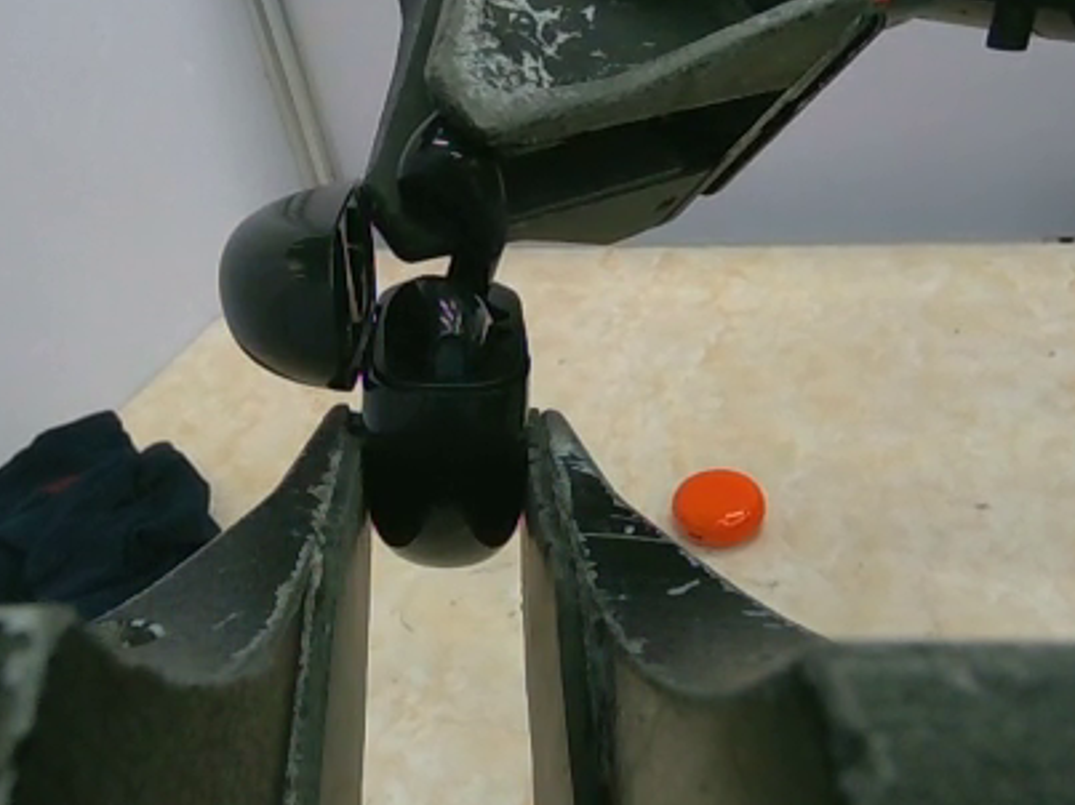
> If I'm looking through this camera, how far away is the orange-red puck in centimeters? Just the number.
55.6
> Any idea how wide the orange-red puck is in centimeters? Just the number.
4.7
> Length of the straight line joining the dark navy cloth at (86, 515) and the orange-red puck at (718, 502) in centimeters? Just the number.
35.8
> distance camera the dark navy cloth at (86, 515)
Measure in centimeters. Just the number.
60.4
